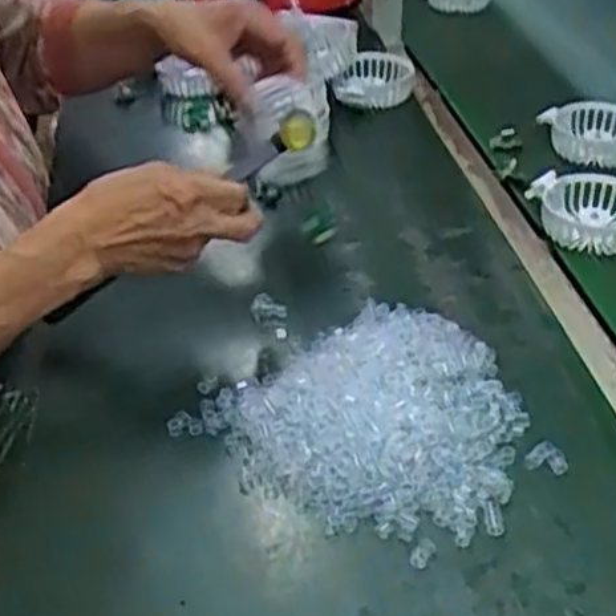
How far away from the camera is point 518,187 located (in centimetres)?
87.1

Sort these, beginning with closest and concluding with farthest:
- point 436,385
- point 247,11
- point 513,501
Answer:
point 513,501, point 436,385, point 247,11

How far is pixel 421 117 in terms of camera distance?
1011 millimetres

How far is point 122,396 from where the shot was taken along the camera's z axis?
26.25 inches

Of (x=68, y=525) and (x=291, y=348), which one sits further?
(x=291, y=348)

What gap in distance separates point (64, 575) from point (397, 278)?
36.6cm

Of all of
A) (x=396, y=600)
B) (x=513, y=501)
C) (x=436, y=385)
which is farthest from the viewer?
(x=436, y=385)

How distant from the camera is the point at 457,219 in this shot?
81.8 centimetres

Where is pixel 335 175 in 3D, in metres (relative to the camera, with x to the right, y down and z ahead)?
(0.027, -0.132, 0.903)

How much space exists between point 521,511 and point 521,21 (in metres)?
1.009

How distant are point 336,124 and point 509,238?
289 mm

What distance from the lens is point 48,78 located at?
0.961 m

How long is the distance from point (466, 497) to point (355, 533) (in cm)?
7.1

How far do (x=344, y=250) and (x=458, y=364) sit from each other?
199 millimetres

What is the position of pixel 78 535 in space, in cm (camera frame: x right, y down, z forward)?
(-13.9, 13.8, 54.6)

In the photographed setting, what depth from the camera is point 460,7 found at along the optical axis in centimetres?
135.5

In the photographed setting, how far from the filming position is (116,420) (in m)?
0.646

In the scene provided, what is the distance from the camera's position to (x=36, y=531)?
0.550 metres

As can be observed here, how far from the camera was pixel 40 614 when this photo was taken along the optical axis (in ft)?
1.649

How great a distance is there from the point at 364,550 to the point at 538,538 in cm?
10.1

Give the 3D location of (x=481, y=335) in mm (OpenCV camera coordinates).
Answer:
(131, 21, 684)

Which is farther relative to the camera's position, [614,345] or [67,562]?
[614,345]

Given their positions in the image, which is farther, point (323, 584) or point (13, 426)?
point (13, 426)
